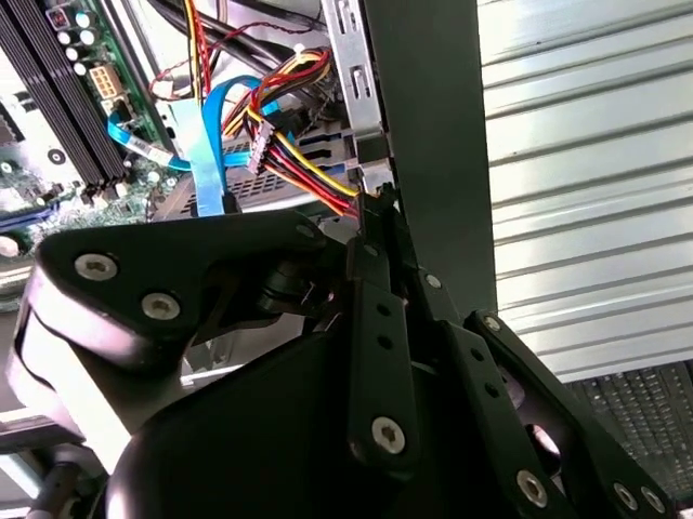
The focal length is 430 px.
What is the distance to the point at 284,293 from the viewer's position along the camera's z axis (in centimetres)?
11.2

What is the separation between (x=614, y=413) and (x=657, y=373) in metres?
0.094

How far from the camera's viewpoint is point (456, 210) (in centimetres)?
17.6

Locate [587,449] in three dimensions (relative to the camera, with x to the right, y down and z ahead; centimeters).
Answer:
(4.9, 3.9, 8.6)

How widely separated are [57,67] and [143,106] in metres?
0.054

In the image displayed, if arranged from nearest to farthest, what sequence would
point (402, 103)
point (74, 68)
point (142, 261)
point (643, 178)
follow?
point (142, 261)
point (402, 103)
point (74, 68)
point (643, 178)

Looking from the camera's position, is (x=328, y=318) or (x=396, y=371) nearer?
(x=396, y=371)

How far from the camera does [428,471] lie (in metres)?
0.071

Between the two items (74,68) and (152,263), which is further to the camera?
(74,68)

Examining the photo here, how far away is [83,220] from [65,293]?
325 mm

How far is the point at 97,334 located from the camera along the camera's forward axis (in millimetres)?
67

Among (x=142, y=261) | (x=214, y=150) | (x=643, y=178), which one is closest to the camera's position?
(x=142, y=261)

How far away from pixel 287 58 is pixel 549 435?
21.4 cm

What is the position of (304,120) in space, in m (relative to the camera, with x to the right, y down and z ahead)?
(-0.026, -0.089, 0.277)

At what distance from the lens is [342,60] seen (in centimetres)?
14.8

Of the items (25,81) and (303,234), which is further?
(25,81)

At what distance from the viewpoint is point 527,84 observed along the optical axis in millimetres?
318

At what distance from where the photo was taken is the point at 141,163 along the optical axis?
0.318m

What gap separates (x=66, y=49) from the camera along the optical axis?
0.875ft

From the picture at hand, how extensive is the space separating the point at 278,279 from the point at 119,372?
4.6cm

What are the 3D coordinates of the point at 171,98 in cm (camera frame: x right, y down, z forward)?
(-11.6, -10.7, 28.6)

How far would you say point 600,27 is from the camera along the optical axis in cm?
29.9

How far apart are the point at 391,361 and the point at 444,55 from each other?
4.36 inches
